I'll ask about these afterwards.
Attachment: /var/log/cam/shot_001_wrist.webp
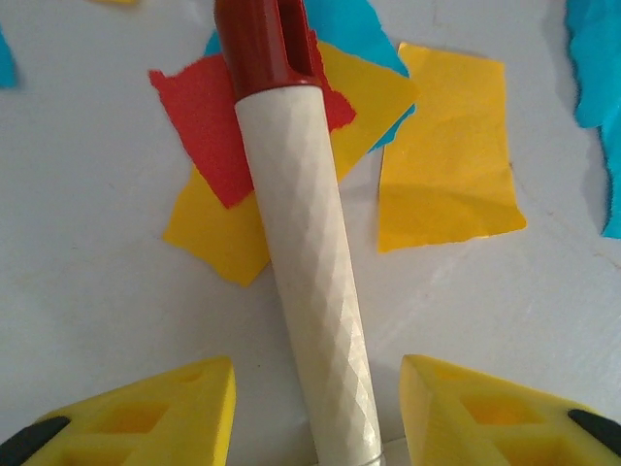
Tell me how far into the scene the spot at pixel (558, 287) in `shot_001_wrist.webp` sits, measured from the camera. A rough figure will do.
133 millimeters.
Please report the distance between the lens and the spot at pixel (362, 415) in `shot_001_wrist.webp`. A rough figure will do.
106 millimeters.
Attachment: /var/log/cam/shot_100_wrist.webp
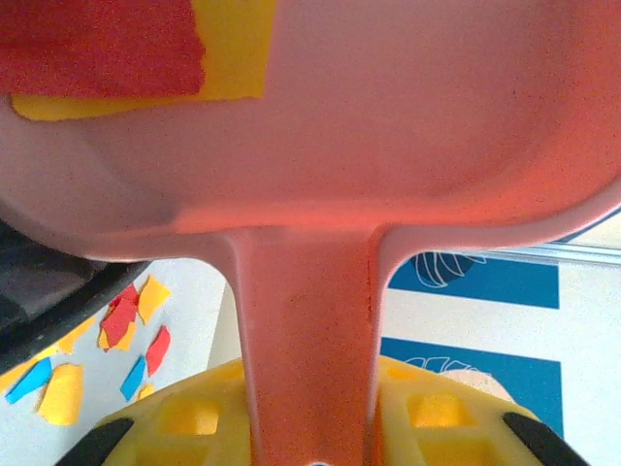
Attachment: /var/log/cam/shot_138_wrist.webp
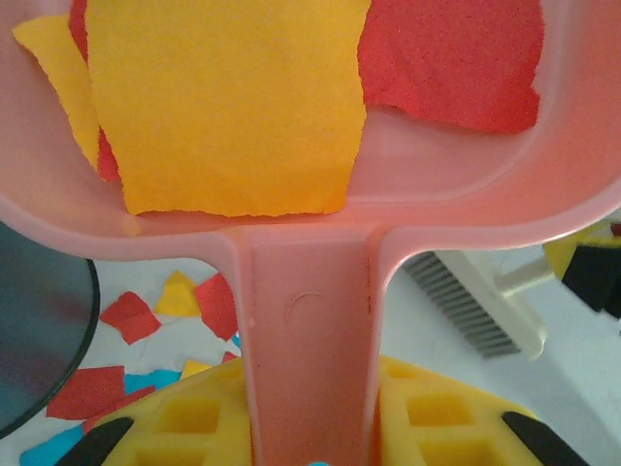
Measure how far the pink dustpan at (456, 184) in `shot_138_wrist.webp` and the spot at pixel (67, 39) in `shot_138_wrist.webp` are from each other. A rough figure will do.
95 millimeters.
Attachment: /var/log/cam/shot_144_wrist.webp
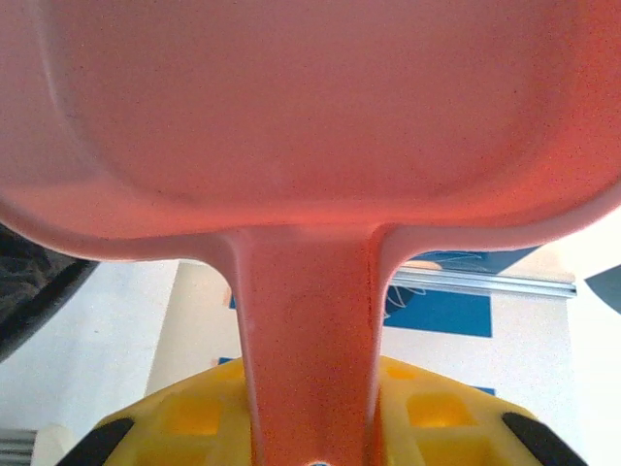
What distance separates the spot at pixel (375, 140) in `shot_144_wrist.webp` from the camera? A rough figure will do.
89 millimeters.
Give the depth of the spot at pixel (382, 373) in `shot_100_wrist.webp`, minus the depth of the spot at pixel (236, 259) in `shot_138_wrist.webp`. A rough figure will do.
20 millimeters.
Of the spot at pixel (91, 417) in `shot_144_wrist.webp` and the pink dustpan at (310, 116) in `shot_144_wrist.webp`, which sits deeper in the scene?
The spot at pixel (91, 417) in `shot_144_wrist.webp`.
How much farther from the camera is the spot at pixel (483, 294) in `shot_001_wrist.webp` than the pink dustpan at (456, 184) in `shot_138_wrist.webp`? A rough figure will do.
38 millimeters.
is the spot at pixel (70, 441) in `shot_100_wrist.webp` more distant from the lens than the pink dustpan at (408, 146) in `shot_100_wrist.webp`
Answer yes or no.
Yes.
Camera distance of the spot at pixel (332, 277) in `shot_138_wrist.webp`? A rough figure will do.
65 millimeters.
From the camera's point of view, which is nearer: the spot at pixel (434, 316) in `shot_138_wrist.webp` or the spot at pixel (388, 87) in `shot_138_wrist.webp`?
The spot at pixel (388, 87) in `shot_138_wrist.webp`.
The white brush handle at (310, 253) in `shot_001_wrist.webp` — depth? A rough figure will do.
97 millimeters.
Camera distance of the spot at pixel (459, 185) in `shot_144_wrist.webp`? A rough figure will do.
89 millimeters.
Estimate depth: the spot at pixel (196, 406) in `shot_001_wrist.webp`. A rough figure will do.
69 millimeters.
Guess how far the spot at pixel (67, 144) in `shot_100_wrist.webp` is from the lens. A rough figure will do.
91 millimeters.
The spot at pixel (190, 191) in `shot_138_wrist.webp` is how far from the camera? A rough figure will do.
86 millimeters.
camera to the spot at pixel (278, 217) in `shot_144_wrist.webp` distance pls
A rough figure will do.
85 millimeters.
